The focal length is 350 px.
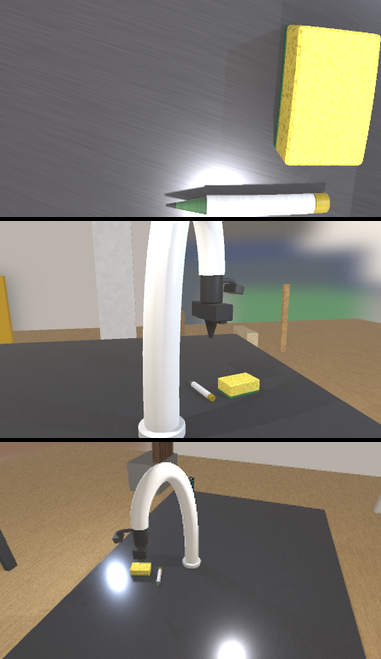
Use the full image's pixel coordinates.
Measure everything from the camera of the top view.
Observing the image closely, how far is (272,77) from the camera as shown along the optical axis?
24.9 cm

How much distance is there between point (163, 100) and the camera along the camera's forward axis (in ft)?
0.828

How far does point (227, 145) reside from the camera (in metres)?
0.261

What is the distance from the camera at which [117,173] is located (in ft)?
0.872

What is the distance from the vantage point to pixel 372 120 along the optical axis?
0.843 feet

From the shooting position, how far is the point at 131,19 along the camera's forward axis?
23.8 centimetres
